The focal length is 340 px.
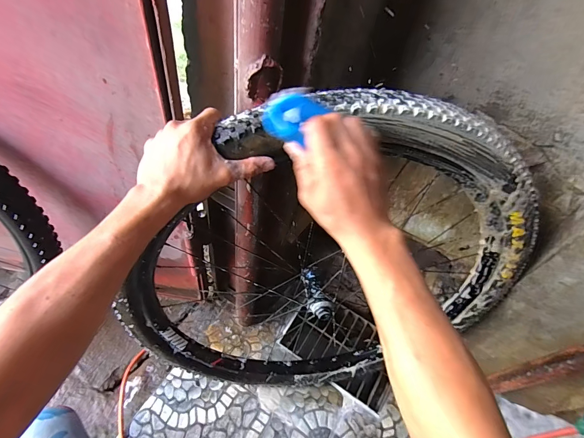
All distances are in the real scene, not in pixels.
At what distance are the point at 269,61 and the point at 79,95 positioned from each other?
0.949ft

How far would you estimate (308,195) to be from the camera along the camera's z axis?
0.361 m

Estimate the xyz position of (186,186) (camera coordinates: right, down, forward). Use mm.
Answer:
(-117, -35, 361)

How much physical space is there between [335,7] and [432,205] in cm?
47.9

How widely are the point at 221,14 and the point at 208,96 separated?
125 mm

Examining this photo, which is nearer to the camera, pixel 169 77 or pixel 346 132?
pixel 346 132

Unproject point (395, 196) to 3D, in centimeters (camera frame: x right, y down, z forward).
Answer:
(22.2, -5.0, 76.4)

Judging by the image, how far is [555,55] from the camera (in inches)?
19.32

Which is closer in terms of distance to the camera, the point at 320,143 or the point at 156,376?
the point at 320,143

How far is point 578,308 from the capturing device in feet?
2.101

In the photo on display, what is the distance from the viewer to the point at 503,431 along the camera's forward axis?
300mm

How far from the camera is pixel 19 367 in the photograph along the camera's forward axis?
248 millimetres

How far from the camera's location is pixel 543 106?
53.7 cm

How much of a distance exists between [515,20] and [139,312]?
2.346 ft

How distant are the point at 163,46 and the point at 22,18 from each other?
17.4 centimetres

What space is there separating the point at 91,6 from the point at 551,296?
2.756ft

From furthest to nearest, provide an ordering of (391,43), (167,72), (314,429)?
(314,429) > (391,43) > (167,72)

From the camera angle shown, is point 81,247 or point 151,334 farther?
point 151,334

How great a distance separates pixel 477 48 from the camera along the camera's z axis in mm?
527

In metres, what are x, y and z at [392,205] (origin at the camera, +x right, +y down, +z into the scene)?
(0.220, -0.029, 0.777)

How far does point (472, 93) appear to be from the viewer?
22.31 inches

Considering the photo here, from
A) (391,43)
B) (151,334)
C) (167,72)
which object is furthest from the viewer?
(151,334)

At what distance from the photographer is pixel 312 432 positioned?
2.623 ft
